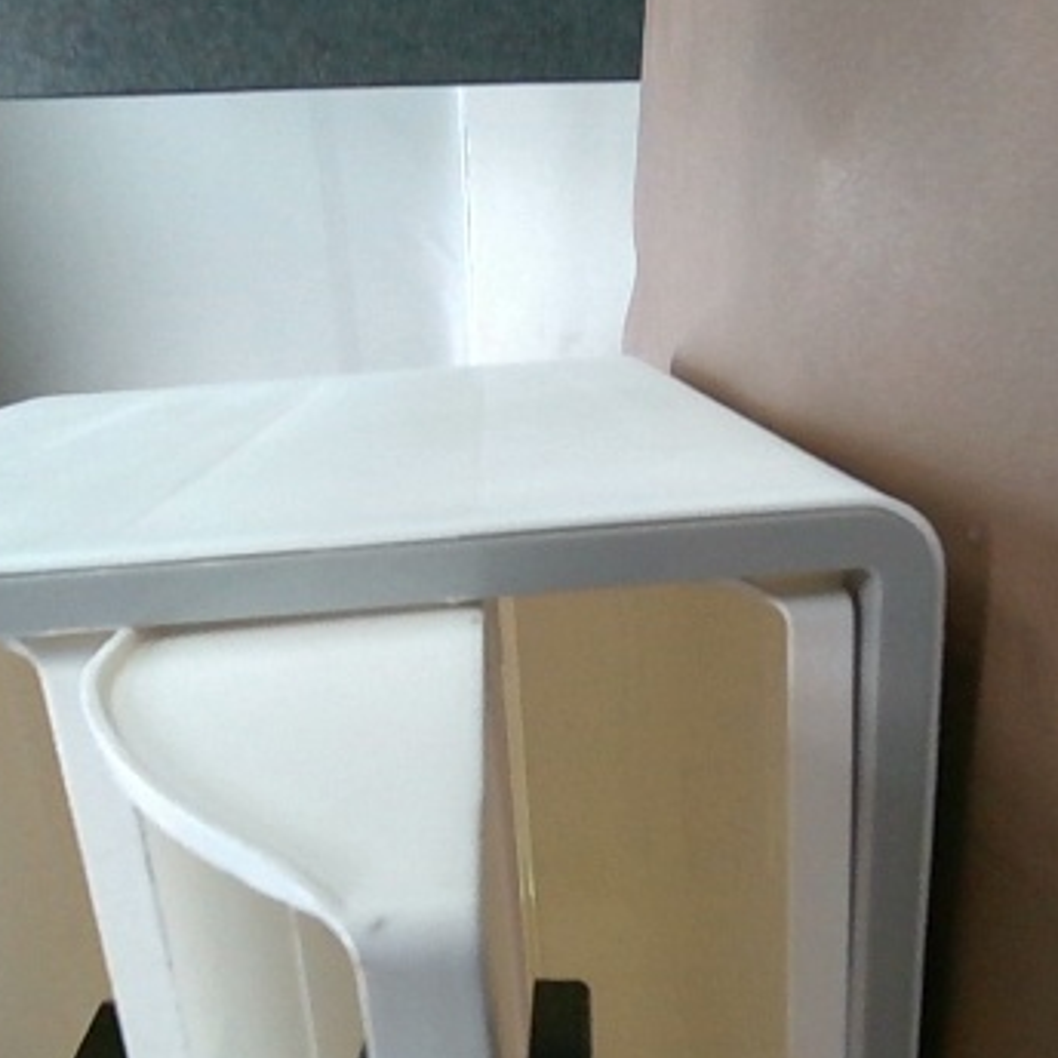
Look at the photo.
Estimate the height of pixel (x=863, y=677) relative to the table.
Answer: Approx. 2.0 centimeters
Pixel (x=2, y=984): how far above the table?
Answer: Approx. 20.9 centimeters
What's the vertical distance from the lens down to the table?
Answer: Approx. 8.9 centimeters
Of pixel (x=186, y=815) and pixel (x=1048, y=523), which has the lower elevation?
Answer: Pixel (x=1048, y=523)
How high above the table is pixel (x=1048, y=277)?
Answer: Approx. 0.0 centimeters
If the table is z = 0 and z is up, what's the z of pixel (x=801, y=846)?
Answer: Approx. 2.9 centimeters
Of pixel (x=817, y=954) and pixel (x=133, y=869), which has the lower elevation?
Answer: Pixel (x=817, y=954)
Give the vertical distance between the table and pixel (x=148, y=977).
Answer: Approx. 15.7 centimeters
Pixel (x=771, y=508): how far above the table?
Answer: Approx. 3.9 centimeters
